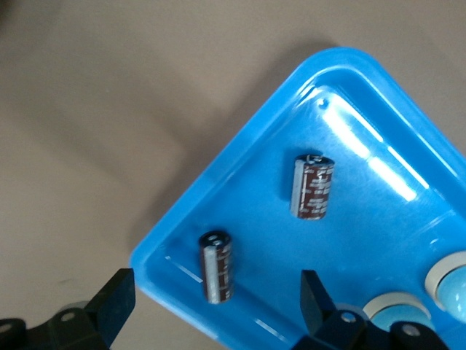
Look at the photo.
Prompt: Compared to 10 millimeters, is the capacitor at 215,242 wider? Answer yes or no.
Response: Yes

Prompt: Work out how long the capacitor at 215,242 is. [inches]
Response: Maybe 2.6 inches.

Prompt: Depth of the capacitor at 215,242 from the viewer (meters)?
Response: Somewhere near 0.244 meters.

